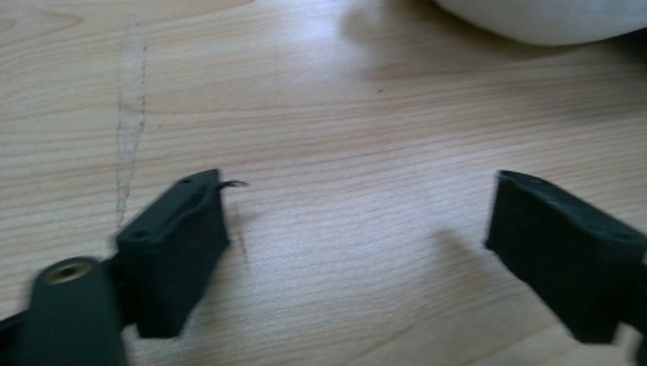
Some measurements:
The point at 553,337 nearer to the lens than the point at 124,292? Return a boolean.
=> False
What's the 3D distance the point at 164,98 to the point at 630,182 (inches)?
=> Approximately 6.8 in
Could you estimate how far the point at 164,98 is from the camera (inches)?
=> Approximately 4.9 in
What is the distance between the camera and the point at 243,180 (inches)?
=> Approximately 4.4 in
Work out how far the point at 295,133 is from the camera's viewpoint. Answer in inches.
=> Approximately 4.7 in
